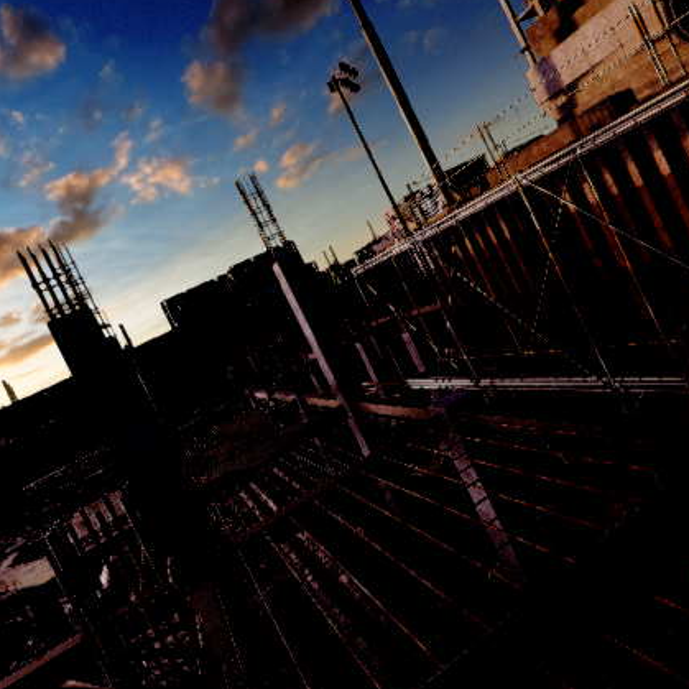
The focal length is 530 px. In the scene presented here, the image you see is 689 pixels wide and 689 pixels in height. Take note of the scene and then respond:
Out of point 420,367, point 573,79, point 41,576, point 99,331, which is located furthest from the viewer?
point 420,367

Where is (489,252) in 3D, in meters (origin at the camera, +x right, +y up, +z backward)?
(3.58, 2.37, -13.33)

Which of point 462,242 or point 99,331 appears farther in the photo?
point 462,242

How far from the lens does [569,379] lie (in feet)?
34.4

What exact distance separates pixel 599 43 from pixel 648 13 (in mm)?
1198

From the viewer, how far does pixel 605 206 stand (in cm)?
981

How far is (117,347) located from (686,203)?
1155 cm

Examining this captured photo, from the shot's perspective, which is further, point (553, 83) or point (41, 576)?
point (553, 83)

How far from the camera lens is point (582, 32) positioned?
12102mm

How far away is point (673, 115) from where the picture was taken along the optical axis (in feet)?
27.0

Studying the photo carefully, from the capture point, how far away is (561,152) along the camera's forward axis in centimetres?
820

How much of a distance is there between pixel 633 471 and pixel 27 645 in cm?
1820

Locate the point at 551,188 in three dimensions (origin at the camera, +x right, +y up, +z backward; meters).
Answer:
(4.19, 3.24, -10.88)

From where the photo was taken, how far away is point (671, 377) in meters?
8.55

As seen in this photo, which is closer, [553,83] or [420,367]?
[553,83]

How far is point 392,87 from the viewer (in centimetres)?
1456

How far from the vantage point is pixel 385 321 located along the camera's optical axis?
103 ft

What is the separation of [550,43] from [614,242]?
21.6 ft

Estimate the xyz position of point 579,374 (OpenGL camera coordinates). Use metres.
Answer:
(4.56, -0.53, -10.65)

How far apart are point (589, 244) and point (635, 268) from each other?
41.4 inches

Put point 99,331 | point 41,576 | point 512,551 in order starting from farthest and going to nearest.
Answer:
point 41,576 > point 512,551 > point 99,331

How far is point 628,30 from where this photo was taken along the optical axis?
11.3 metres

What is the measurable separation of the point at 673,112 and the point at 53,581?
14829 mm
